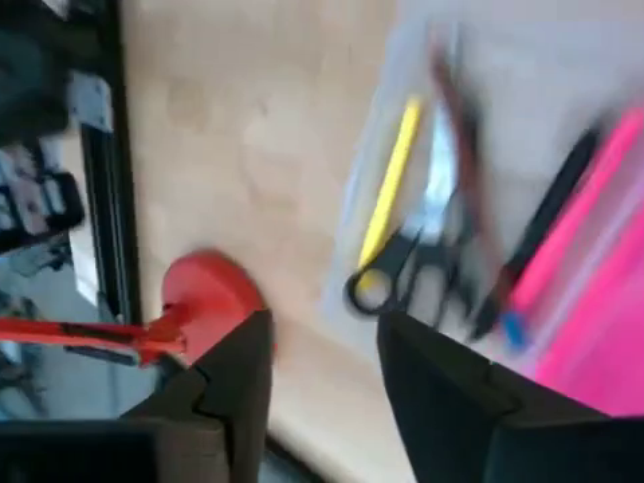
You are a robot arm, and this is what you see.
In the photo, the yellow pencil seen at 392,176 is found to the right of the gripper.
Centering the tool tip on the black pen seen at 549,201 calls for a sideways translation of 128 mm to the right.
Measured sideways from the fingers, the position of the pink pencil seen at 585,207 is 140 mm to the right.
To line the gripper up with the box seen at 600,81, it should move 136 mm to the right and 59 mm up.
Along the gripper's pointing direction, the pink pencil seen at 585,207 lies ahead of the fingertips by 111 mm.
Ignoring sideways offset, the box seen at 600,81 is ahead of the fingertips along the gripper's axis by 116 mm.
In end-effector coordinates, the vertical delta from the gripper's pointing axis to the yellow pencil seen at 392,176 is 3 mm up.
